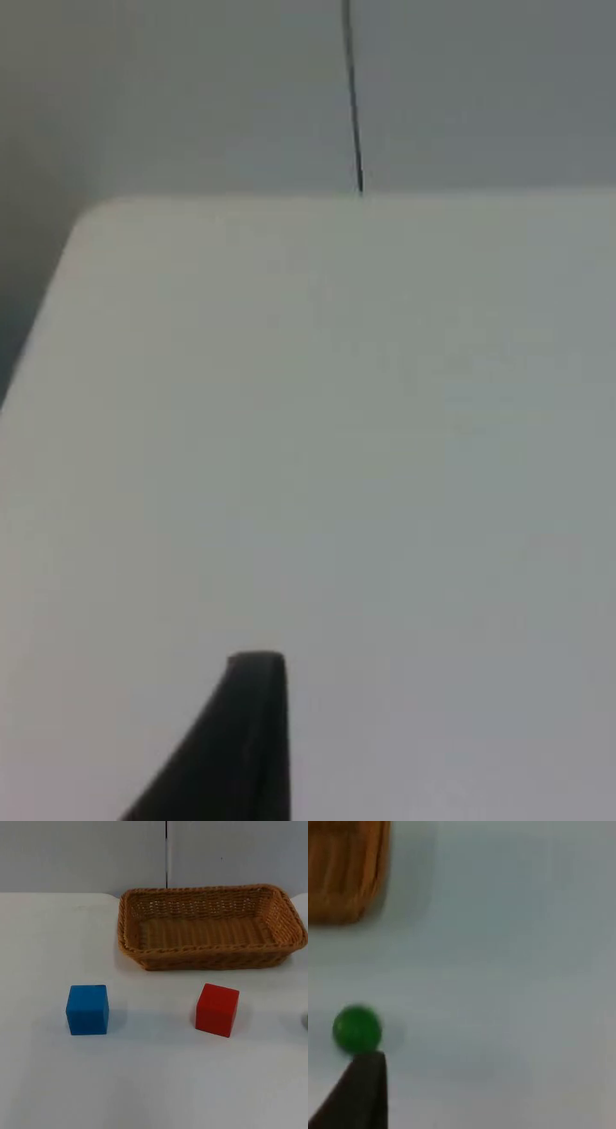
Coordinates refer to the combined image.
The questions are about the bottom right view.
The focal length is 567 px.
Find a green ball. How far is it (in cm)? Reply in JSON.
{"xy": [357, 1028], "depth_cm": 48.6}
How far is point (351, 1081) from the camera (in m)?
0.099
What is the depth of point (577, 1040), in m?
0.512
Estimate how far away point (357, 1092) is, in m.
0.094
